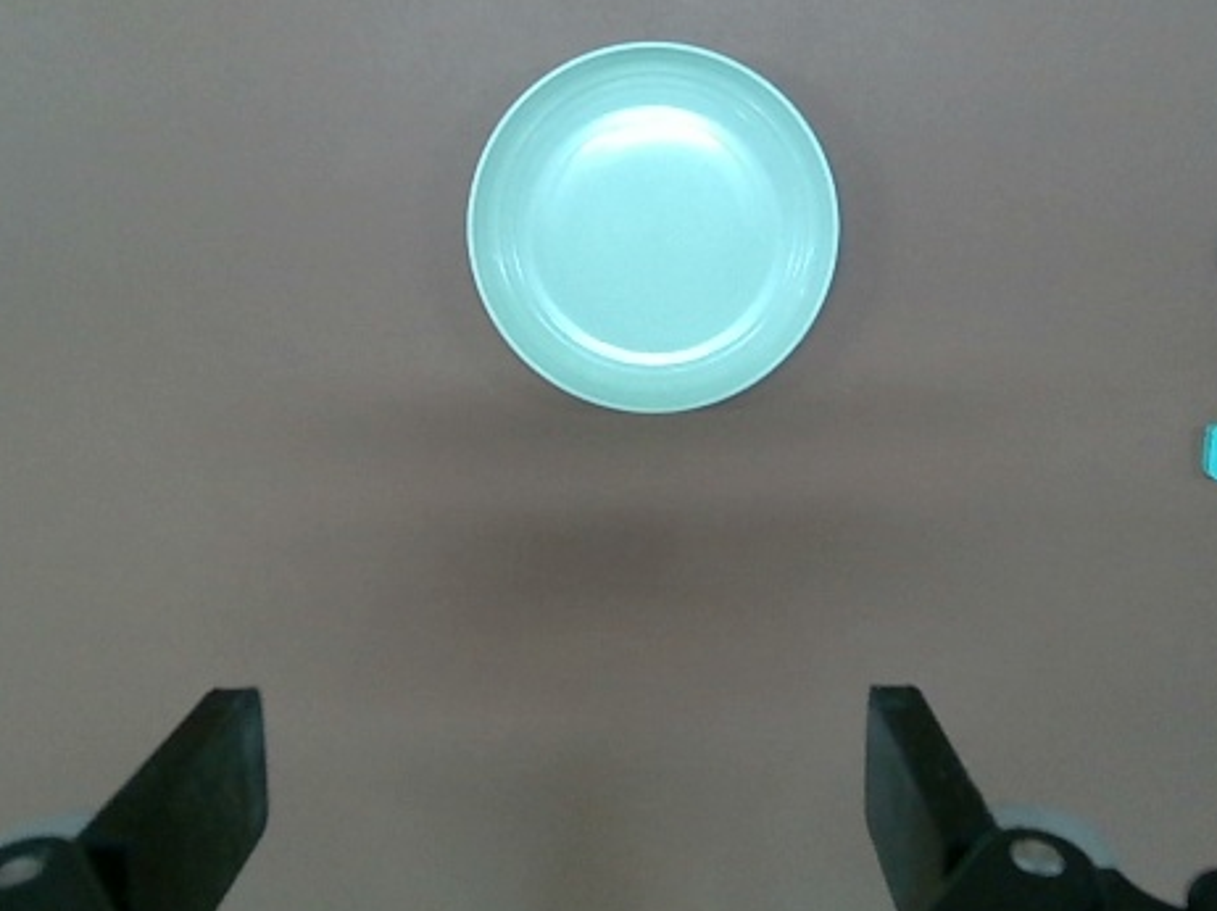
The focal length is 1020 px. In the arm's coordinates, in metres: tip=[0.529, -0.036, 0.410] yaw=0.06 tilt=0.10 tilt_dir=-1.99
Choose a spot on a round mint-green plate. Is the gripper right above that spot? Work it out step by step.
Round mint-green plate: at (651, 217)
Where the gripper would land: (649, 301)
Offset right in the picture ≈ 0.002 m
Offset up in the picture ≈ 0.047 m
Picture right, in the arm's axes = (cos(yaw), sin(yaw)) = (cos(0.06), sin(0.06)) = (0.998, 0.060)
Picture up, in the arm's axes = (-sin(yaw), cos(yaw)) = (-0.060, 0.998)
Move = offset right × picture right + offset up × picture up = 0.002 × (0.998, 0.060) + 0.047 × (-0.060, 0.998) = (-0.001, 0.047) m
Goal = tip + move = (0.529, -0.036) + (-0.001, 0.047) = (0.528, 0.011) m
Distance to move = √((-0.001)² + 0.047²) = 0.047 m
Lined up (within 0.02 m)? 0.047 ≥ 0.02, so no
